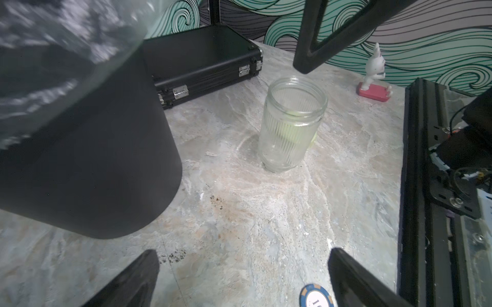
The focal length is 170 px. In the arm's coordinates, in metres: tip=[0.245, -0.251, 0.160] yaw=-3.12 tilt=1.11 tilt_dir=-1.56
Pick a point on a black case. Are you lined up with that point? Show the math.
Black case: at (202, 66)
Spot straight below the gripper: (240, 277)
Error right in the image ≈ -0.090 m
Error up in the image ≈ 0.372 m
Image right, in the arm's axes = (cos(yaw), sin(yaw)) = (cos(-3.12), sin(-3.12)) = (-1.000, -0.022)
Image up, in the arm's axes = (-sin(yaw), cos(yaw)) = (0.022, -1.000)
Move = error right × image right + error up × image up = -0.090 × (-1.000, -0.022) + 0.372 × (0.022, -1.000) = (0.098, -0.370) m
New position = tip + move = (0.245, -0.251) + (0.098, -0.370) = (0.343, -0.621) m
Length of the move = √(0.098² + (-0.370)²) = 0.383 m
Lined up (within 0.02 m)? 0.383 ≥ 0.02, so no
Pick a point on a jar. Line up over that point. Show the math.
Jar: at (290, 125)
Spot straight below the gripper: (240, 277)
Error right in the image ≈ 0.063 m
Error up in the image ≈ 0.149 m
Image right, in the arm's axes = (cos(yaw), sin(yaw)) = (cos(-3.12), sin(-3.12)) = (-1.000, -0.022)
Image up, in the arm's axes = (-sin(yaw), cos(yaw)) = (0.022, -1.000)
Move = error right × image right + error up × image up = 0.063 × (-1.000, -0.022) + 0.149 × (0.022, -1.000) = (-0.060, -0.150) m
New position = tip + move = (0.245, -0.251) + (-0.060, -0.150) = (0.185, -0.401) m
Length of the move = √((-0.060)² + (-0.150)²) = 0.162 m
Lined up to begin with (within 0.02 m)? 0.162 ≥ 0.02, so no
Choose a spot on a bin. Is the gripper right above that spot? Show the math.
Bin: at (92, 159)
Spot straight below the gripper: (240, 277)
Error right in the image ≈ -0.122 m
Error up in the image ≈ 0.065 m
Image right, in the arm's axes = (cos(yaw), sin(yaw)) = (cos(-3.12), sin(-3.12)) = (-1.000, -0.022)
Image up, in the arm's axes = (-sin(yaw), cos(yaw)) = (0.022, -1.000)
Move = error right × image right + error up × image up = -0.122 × (-1.000, -0.022) + 0.065 × (0.022, -1.000) = (0.123, -0.062) m
New position = tip + move = (0.245, -0.251) + (0.123, -0.062) = (0.368, -0.313) m
Length of the move = √(0.123² + (-0.062)²) = 0.138 m
Lined up (within 0.02 m)? 0.138 ≥ 0.02, so no
